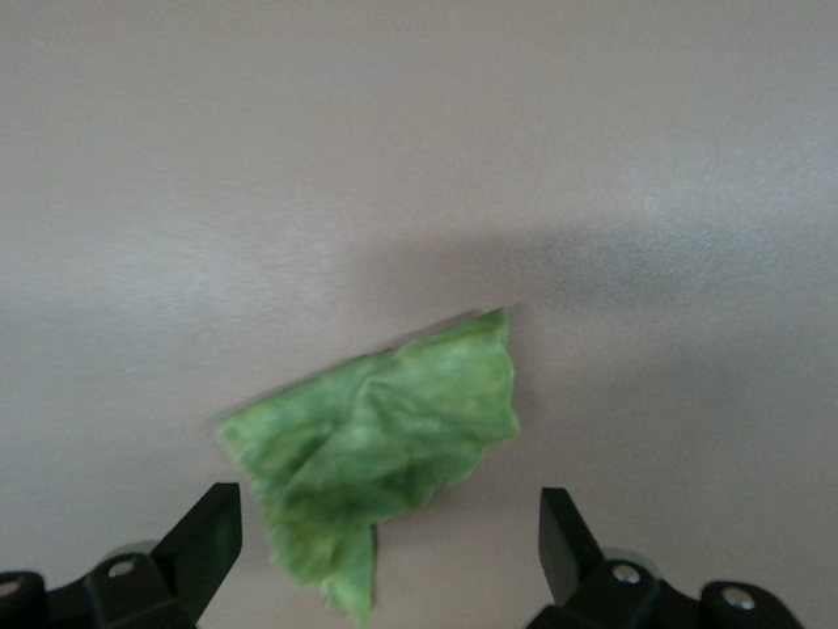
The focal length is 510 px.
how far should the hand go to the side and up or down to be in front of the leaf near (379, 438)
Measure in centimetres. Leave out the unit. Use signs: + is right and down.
-0.6, -1.8
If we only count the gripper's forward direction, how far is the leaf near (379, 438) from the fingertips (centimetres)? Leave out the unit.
2.2
